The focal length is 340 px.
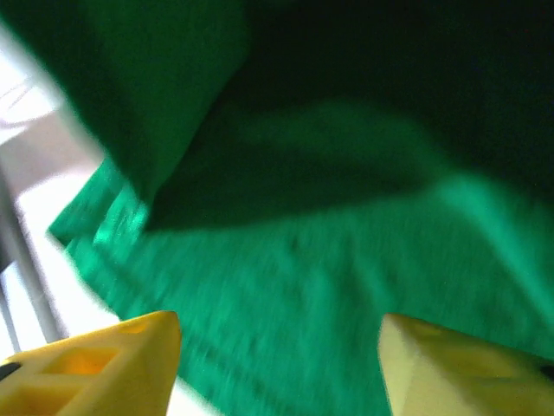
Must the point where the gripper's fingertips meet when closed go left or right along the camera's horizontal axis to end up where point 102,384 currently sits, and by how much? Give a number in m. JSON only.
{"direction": "left", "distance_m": 0.031}

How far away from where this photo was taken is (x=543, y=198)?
139 mm

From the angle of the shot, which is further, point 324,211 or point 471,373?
point 324,211

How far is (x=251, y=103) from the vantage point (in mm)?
216

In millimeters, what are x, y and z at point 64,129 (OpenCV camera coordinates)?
(-167, -62, 267)

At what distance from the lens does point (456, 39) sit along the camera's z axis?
0.623ft

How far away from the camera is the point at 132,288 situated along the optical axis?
7.11 inches

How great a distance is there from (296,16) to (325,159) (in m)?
0.127

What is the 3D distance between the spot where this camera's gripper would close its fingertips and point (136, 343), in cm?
3.8

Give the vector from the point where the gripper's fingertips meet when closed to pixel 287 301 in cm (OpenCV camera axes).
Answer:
(0.4, 0.8, 6.0)

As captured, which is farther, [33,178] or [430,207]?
[33,178]

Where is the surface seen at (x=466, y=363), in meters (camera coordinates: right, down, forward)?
(0.041, 0.033, 0.072)

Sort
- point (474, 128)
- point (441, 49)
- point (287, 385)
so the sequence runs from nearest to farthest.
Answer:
point (287, 385) → point (474, 128) → point (441, 49)

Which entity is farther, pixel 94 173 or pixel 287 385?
pixel 94 173

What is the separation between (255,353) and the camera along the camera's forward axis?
148 mm

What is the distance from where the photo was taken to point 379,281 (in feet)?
0.477

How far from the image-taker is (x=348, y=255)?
154 millimetres

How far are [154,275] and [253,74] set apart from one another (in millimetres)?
143

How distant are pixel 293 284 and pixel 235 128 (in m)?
0.105

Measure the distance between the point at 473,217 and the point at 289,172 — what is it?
0.296 feet

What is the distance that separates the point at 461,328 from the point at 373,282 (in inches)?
1.44

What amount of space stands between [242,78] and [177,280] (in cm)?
13.9

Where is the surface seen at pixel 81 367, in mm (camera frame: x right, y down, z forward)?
(-42, 34, 73)

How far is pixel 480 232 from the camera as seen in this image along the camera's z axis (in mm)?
141

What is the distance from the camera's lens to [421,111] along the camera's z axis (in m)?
0.176

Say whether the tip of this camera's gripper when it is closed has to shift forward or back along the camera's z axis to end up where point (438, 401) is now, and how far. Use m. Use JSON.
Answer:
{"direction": "back", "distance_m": 0.032}

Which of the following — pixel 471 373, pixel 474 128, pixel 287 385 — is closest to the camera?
pixel 471 373
